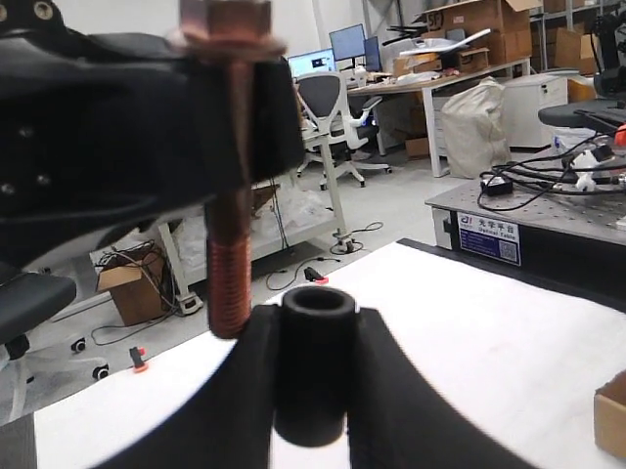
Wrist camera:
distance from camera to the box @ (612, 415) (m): 0.37
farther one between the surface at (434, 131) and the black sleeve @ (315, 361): surface at (434, 131)
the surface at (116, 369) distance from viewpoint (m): 2.16
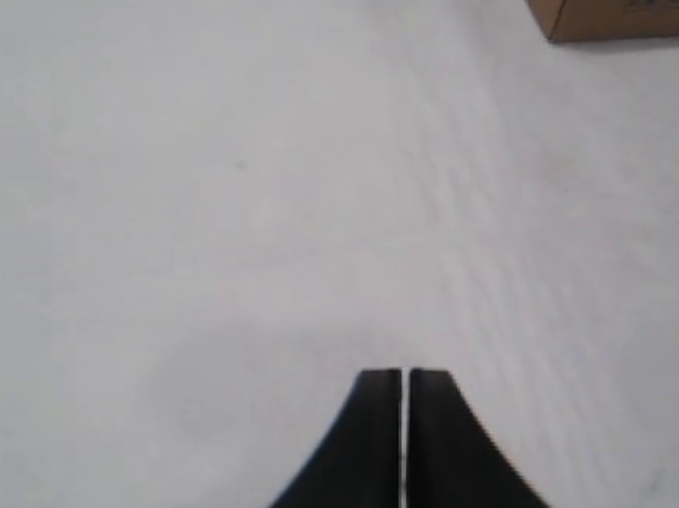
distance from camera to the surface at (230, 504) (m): 0.23
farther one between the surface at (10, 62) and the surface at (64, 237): surface at (10, 62)
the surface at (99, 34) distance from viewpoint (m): 0.34
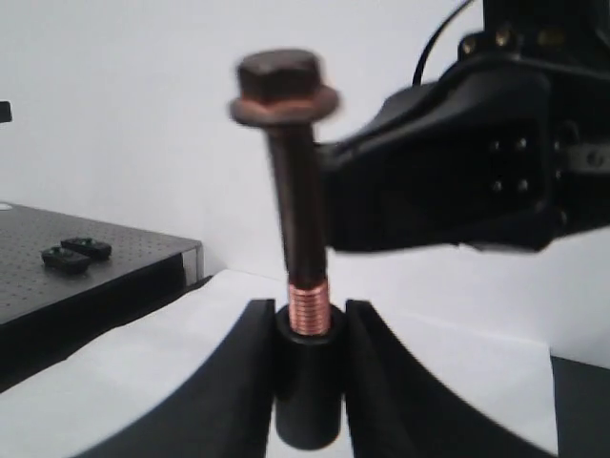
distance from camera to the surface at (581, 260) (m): 0.65
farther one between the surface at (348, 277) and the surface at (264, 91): surface at (348, 277)
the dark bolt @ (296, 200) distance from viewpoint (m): 0.09
